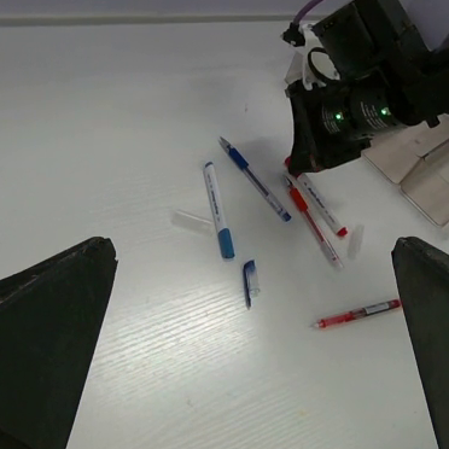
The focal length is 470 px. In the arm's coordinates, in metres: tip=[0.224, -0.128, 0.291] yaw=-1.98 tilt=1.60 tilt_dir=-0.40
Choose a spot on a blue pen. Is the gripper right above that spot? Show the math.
Blue pen: pixel (226, 145)
Spot straight below the gripper: (149, 448)
Gap right in the image ≈ 0.036 m
Gap up in the image ≈ 0.332 m
Image right, in the arm's axes = (cos(yaw), sin(yaw)) = (cos(-1.98), sin(-1.98)) = (-0.398, -0.917)
Image up, in the arm's axes = (-sin(yaw), cos(yaw)) = (0.917, -0.398)
Move = gap right × image right + gap up × image up = 0.036 × (-0.398, -0.917) + 0.332 × (0.917, -0.398) = (0.290, -0.165) m
New position = tip + move = (0.224, -0.128) + (0.290, -0.165) = (0.514, -0.293) m
Distance to move = √(0.290² + (-0.165)²) = 0.334 m
Lined up (within 0.02 m)? 0.334 ≥ 0.02, so no
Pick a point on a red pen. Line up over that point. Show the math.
Red pen: pixel (328, 250)
Spot straight below the gripper: (149, 448)
Gap right in the image ≈ 0.162 m
Gap up in the image ≈ 0.210 m
Image right, in the arm's axes = (cos(yaw), sin(yaw)) = (cos(-1.98), sin(-1.98)) = (-0.398, -0.917)
Image up, in the arm's axes = (-sin(yaw), cos(yaw)) = (0.917, -0.398)
Move = gap right × image right + gap up × image up = 0.162 × (-0.398, -0.917) + 0.210 × (0.917, -0.398) = (0.128, -0.232) m
New position = tip + move = (0.224, -0.128) + (0.128, -0.232) = (0.352, -0.360) m
Distance to move = √(0.128² + (-0.232)²) = 0.265 m
Lined up to begin with (within 0.02 m)? 0.265 ≥ 0.02, so no
